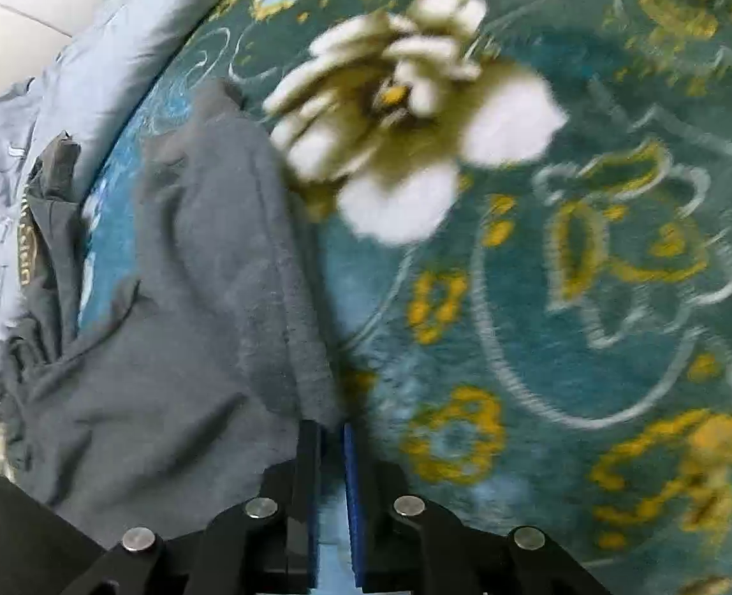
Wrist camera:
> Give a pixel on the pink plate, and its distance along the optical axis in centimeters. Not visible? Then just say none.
none
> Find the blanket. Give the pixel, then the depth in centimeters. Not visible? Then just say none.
(x=583, y=275), 11.5 centimeters
